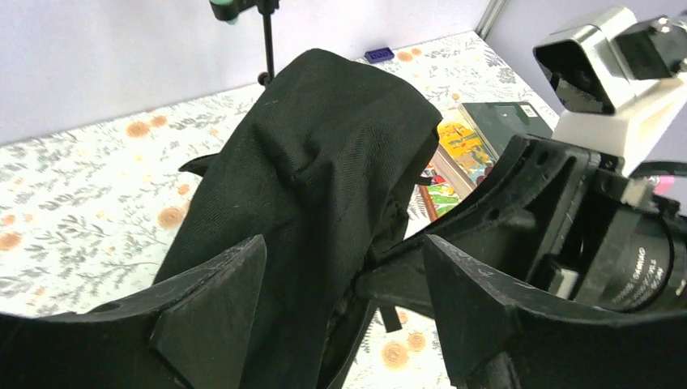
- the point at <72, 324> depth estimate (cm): 5
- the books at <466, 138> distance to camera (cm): 67
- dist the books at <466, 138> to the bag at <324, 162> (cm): 57
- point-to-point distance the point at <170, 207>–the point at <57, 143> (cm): 25
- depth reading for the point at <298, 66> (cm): 22
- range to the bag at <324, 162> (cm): 17
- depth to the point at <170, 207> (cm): 57
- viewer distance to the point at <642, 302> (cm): 16
